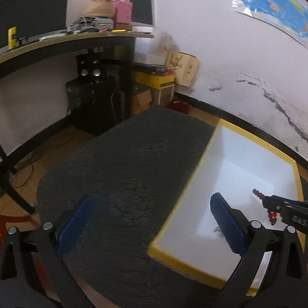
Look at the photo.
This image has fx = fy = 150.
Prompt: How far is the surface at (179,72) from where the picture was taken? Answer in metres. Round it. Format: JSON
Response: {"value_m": 1.29}

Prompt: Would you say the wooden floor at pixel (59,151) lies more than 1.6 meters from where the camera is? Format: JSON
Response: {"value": false}

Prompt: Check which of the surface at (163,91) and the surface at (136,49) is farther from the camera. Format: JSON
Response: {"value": "surface at (163,91)"}

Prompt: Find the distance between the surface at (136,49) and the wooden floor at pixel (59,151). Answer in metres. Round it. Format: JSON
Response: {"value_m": 1.01}

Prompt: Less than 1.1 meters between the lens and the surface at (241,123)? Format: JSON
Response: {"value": false}

